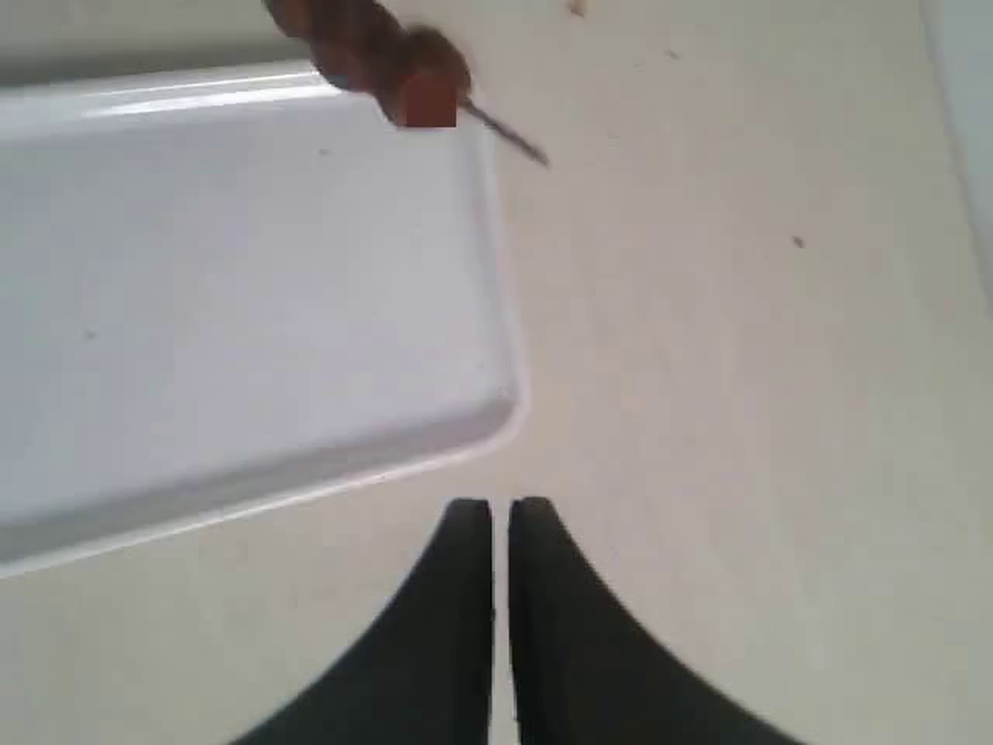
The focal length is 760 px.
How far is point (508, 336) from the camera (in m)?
0.37
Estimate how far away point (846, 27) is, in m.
0.41
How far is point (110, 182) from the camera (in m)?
0.33
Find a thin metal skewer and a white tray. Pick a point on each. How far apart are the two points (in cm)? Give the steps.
Thin metal skewer: pixel (494, 124), depth: about 37.0 cm
White tray: pixel (253, 303), depth: about 34.4 cm
Difference across the image: about 13.9 cm
Depth difference = 37.0 - 34.4 = 2.6 cm
Straight-line distance = sqrt(difference across the image^2 + depth difference^2) = sqrt(13.9^2 + 2.6^2) = 14.1 cm
